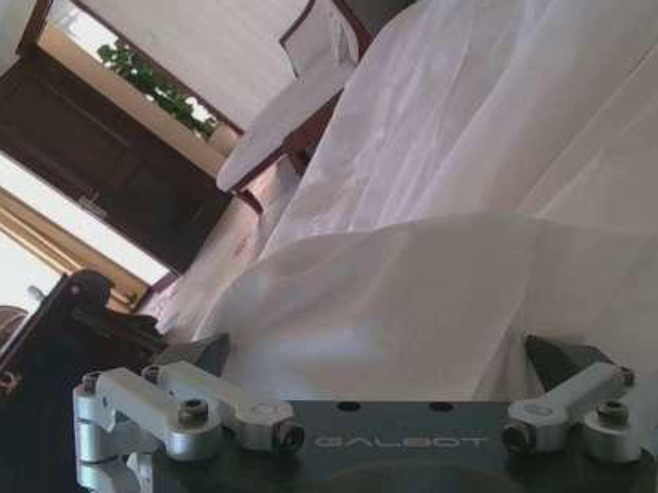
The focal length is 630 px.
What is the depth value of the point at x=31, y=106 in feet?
14.8 feet.
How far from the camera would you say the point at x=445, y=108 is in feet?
2.8 feet.
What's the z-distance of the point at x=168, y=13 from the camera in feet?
12.9 feet.
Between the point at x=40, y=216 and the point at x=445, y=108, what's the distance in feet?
15.2 feet.
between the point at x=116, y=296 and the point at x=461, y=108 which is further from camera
The point at x=116, y=296.
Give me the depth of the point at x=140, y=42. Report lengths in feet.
13.7 feet.
